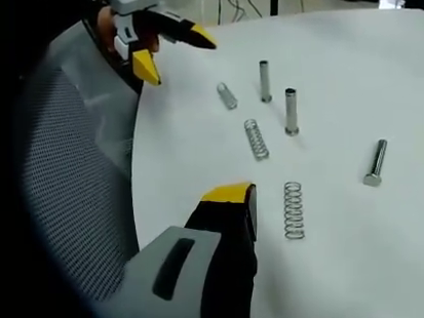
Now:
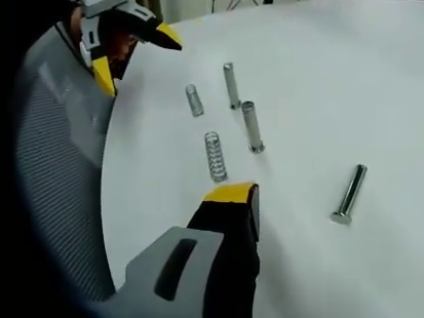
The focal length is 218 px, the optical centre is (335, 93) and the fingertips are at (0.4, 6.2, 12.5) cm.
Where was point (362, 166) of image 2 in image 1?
[383, 140]
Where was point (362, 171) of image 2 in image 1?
[384, 144]
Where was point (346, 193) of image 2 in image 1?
[373, 160]
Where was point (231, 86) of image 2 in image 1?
[264, 81]
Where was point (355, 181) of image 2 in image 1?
[379, 151]
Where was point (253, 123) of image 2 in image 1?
[293, 108]
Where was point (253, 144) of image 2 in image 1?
[289, 128]
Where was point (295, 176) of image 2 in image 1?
[327, 152]
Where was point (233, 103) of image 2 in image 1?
[264, 97]
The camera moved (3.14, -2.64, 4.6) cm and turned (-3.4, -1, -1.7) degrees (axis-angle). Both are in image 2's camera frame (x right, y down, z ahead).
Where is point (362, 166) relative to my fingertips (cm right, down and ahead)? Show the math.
In image 1: (383, 140)
Lens distortion: small
With the camera's turn undone = (383, 140) rotated by (3.4, 1, 1.7) degrees = (385, 128)
Disparity in y = 128 - 166 = -38 px
Pixels from centre = 128 - 93 = 35 px
Depth = (focal length × move down - pixels from centre × move ahead) / disparity = (218 × (-2.64) - 35 × 4.6) / (-38) = (-575.52 - 161) / (-38) = -736.52 / (-38) = 19.4 cm
Right of the camera ≈ 2.5 cm
Down from the camera ≈ 6.8 cm
From the fingertips = (right, down, depth) - fingertips = (2.5, 6.8, 19.4) - (0.4, 6.2, 12.5) = (2.1, 0.6, 6.9) cm
If I closed now, would that point be between the fingertips? no
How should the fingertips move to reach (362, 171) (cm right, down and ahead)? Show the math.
In image 1: (384, 144)
Lens distortion: small
With the camera's turn undone = (384, 144) rotated by (3.4, 1, 1.7) degrees = (386, 132)
Disparity in y = 132 - 171 = -39 px
Pixels from centre = 132 - 93 = 39 px
Depth = (focal length × move down - pixels from centre × move ahead) / disparity = (218 × (-2.64) - 39 × 4.6) / (-39) = (-575.52 - 179.4) / (-39) = -754.92 / (-39) = 19.4 cm
Right of the camera ≈ 2.5 cm
Down from the camera ≈ 7.3 cm
From the fingertips = (right, down, depth) - fingertips = (2.5, 7.3, 19.4) - (0.4, 6.2, 12.5) = (2.1, 1.1, 6.9) cm
If I closed now, would that point be between the fingertips? no
